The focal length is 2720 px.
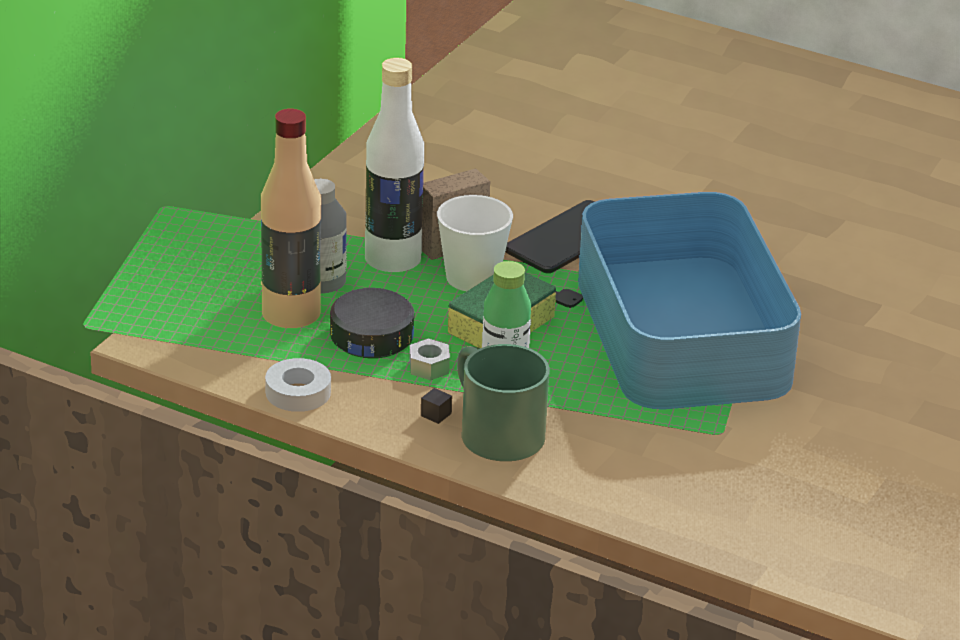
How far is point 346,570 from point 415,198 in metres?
0.66

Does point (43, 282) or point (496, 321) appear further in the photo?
point (43, 282)

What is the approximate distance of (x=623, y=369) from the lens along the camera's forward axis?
2.69 metres

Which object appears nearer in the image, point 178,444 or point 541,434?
point 178,444

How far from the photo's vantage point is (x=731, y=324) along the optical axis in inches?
110.43

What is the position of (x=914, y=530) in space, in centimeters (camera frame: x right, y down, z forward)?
(40.5, 19.6, 253.4)

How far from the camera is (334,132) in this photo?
353.2 cm

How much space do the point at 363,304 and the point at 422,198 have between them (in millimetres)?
158

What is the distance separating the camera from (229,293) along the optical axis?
2.83 m

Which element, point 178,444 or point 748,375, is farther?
point 748,375

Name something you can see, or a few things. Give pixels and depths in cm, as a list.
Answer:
- bin (687, 292): 285.2 cm
- cube (436, 405): 263.7 cm

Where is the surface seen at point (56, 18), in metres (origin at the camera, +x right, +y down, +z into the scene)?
(-0.447, -0.318, 2.873)

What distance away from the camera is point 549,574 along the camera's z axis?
2160mm

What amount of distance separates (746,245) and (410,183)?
35.7cm

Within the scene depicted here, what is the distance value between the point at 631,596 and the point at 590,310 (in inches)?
28.42

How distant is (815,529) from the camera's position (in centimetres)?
253.0

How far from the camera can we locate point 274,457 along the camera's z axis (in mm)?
2258

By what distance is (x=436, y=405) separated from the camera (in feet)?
8.65
